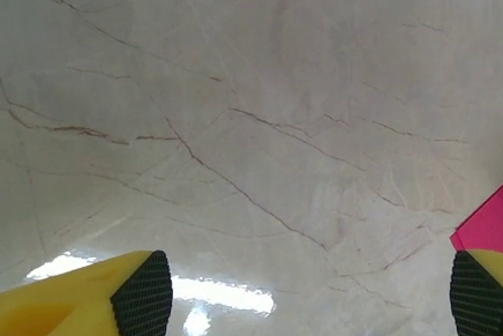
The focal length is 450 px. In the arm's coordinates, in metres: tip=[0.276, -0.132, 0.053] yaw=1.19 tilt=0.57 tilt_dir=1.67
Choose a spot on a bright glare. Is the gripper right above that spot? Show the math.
Bright glare: at (239, 297)
Spot straight below the gripper: (241, 206)
Gap right in the image ≈ -0.001 m
Gap up in the image ≈ -0.029 m
Image right, in the arm's axes = (cos(yaw), sin(yaw)) = (cos(1.19), sin(1.19)) = (0.372, 0.928)
Image up, in the arm's axes = (-sin(yaw), cos(yaw)) = (-0.928, 0.372)
Move = gap right × image right + gap up × image up = -0.001 × (0.372, 0.928) + (-0.029) × (-0.928, 0.372) = (0.027, -0.012) m
New position = tip + move = (0.276, -0.132) + (0.027, -0.012) = (0.303, -0.144) m
Length of the move = √(0.027² + (-0.012)²) = 0.030 m
Lined up (within 0.02 m)? 0.030 ≥ 0.02, so no
